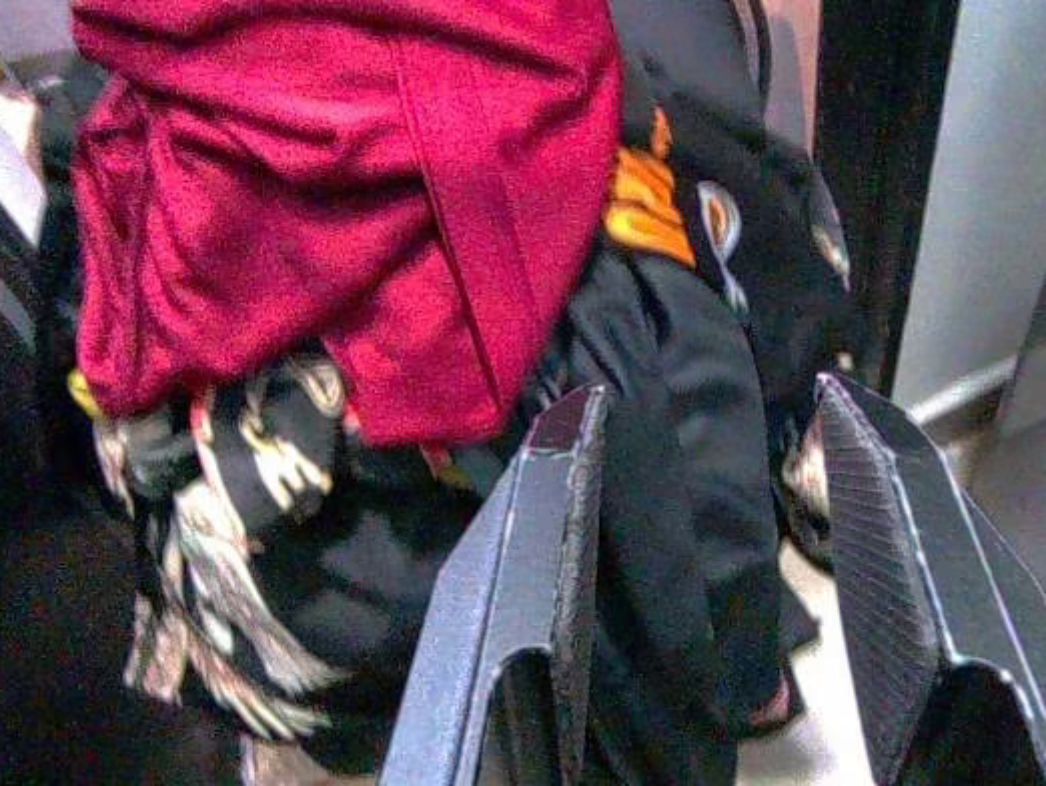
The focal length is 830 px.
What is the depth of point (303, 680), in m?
0.379
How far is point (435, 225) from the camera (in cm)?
29.9
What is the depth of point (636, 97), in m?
0.353
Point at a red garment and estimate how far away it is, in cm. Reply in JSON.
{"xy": [347, 145], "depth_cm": 28.2}
